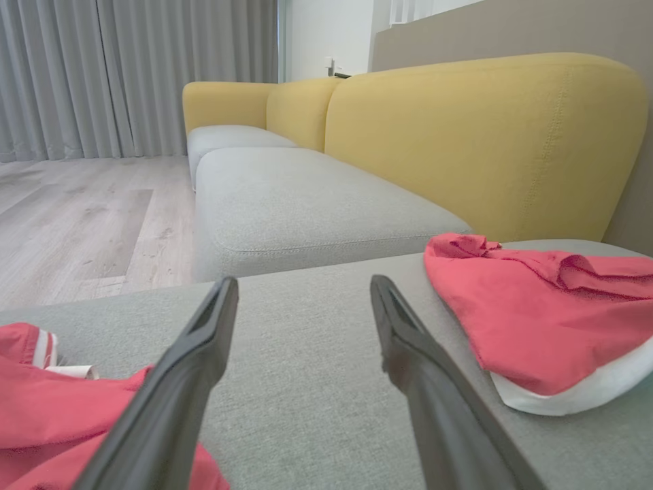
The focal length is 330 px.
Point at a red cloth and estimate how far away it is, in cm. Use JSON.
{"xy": [557, 310], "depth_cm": 23.8}
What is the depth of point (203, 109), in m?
2.465
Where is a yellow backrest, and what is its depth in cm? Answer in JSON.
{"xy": [506, 135], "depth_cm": 66.5}
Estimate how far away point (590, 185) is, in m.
0.650
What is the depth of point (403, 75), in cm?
103.2
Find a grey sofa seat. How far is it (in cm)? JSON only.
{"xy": [297, 211], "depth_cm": 63.4}
